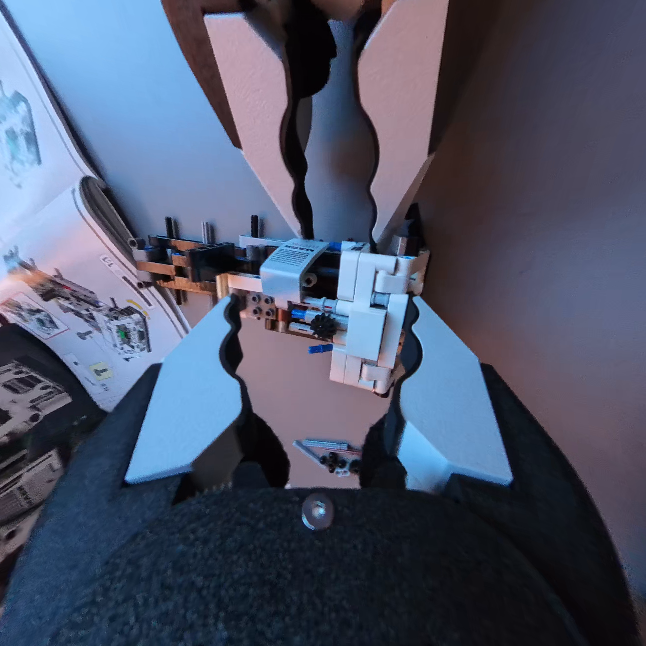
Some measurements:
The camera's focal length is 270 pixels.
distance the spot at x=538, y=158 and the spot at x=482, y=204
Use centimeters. 3.1
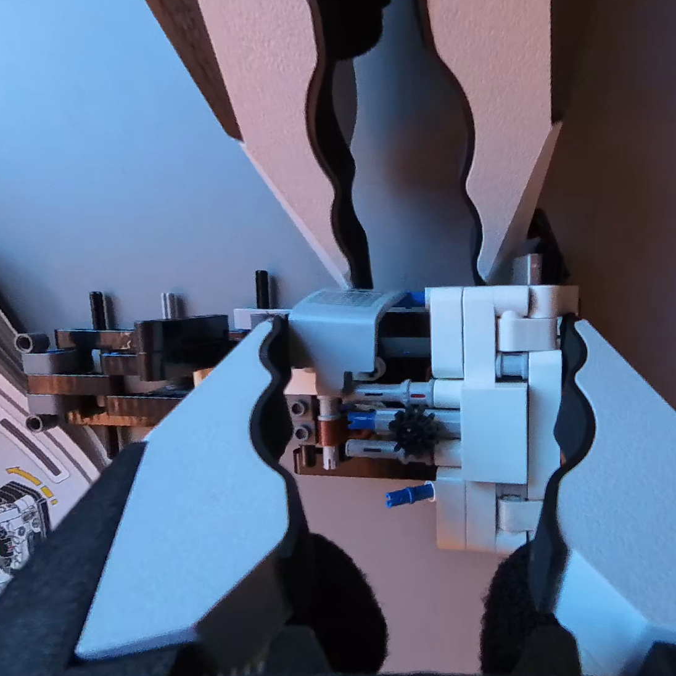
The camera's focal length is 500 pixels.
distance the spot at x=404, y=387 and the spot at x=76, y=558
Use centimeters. 7.9
